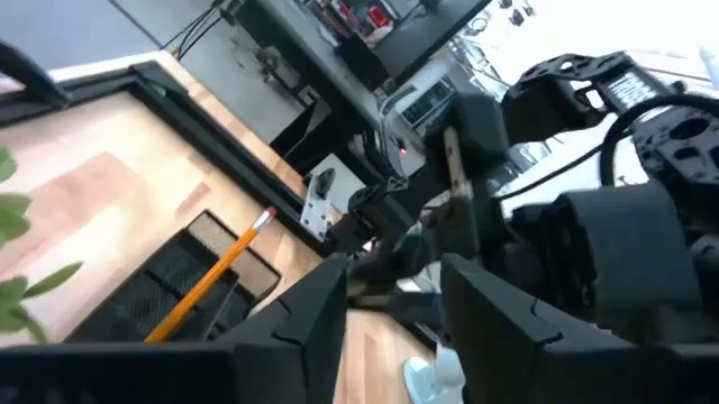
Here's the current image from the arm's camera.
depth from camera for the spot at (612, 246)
13.1 cm
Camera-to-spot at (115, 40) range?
199.9 cm
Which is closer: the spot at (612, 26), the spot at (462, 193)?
the spot at (462, 193)
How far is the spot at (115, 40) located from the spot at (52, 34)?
37.5 cm
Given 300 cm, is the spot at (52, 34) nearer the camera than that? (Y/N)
Y
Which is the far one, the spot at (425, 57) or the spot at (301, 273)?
the spot at (425, 57)
